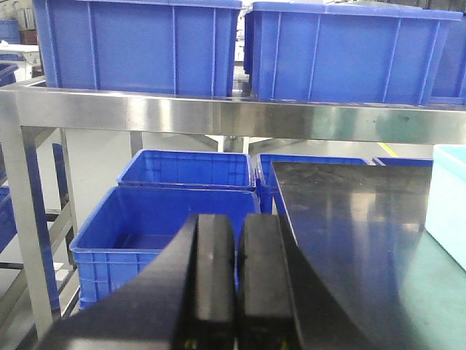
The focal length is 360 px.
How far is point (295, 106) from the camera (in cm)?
58.7
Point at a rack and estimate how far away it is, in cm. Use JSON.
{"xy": [34, 109], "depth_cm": 57.6}
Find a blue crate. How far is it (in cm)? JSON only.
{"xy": [169, 47], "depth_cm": 59.4}
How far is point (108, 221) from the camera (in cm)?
93.5
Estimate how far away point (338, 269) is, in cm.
35.5
